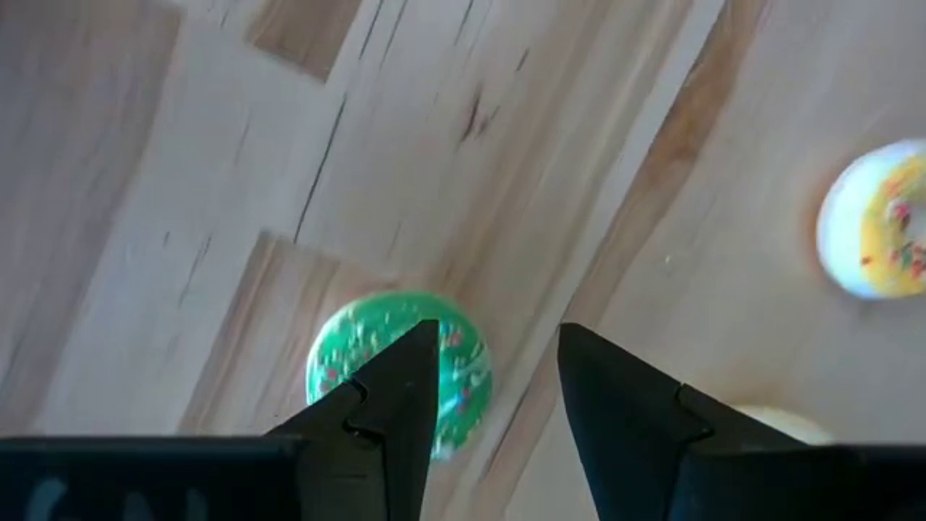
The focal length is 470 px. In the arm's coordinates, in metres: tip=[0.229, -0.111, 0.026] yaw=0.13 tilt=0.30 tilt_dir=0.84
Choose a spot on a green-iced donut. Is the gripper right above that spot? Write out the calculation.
Green-iced donut: pixel (378, 317)
Spot straight below the gripper: (475, 312)
Error right in the picture ≈ -0.029 m
Error up in the picture ≈ 0.003 m
Picture right, in the arm's axes = (cos(yaw), sin(yaw)) = (cos(0.13), sin(0.13)) = (0.992, 0.130)
Picture up, in the arm's axes = (-sin(yaw), cos(yaw)) = (-0.130, 0.992)
Move = error right × picture right + error up × picture up = -0.029 × (0.992, 0.130) + 0.003 × (-0.130, 0.992) = (-0.029, -0.001) m
Goal = tip + move = (0.229, -0.111) + (-0.029, -0.001) = (0.200, -0.112) m
Distance to move = √((-0.029)² + (-0.001)²) = 0.029 m
Lined up (within 0.02 m)? 0.029 ≥ 0.02, so no
